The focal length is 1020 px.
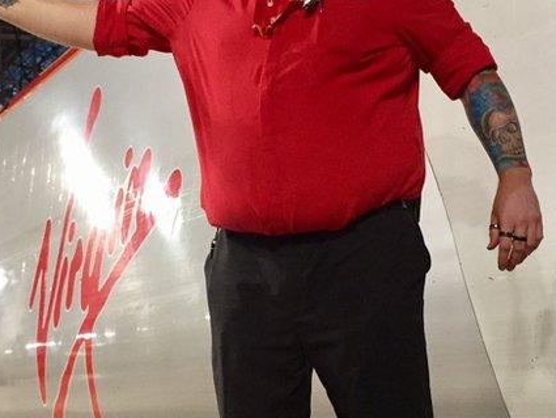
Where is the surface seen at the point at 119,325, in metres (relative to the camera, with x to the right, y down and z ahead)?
(-0.47, 0.35, 3.09)

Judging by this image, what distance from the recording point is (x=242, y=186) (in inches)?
58.6

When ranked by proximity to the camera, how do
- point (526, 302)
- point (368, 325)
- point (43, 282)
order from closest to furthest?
point (368, 325) < point (526, 302) < point (43, 282)

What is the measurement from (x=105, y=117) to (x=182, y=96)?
593mm

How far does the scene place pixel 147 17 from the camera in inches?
67.1

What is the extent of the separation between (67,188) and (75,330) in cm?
53

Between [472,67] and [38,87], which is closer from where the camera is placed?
[472,67]

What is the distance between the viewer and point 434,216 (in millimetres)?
1923

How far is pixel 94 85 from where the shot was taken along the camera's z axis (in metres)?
3.53

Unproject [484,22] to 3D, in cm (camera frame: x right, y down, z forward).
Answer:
(37, -33, 182)

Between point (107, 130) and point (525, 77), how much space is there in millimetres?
1938

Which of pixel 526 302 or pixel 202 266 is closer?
pixel 526 302

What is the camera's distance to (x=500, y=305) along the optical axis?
1761mm

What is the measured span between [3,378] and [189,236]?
1.67 metres

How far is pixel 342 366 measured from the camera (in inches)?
56.1

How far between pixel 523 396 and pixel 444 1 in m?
0.67

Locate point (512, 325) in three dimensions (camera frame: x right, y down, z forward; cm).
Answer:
(40, 20, 173)

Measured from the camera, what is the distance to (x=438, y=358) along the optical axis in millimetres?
1894

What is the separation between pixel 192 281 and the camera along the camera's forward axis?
2749 mm

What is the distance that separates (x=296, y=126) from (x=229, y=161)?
0.12m

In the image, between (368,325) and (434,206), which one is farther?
(434,206)

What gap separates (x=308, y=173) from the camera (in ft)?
4.74

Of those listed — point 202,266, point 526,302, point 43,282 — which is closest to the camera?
point 526,302
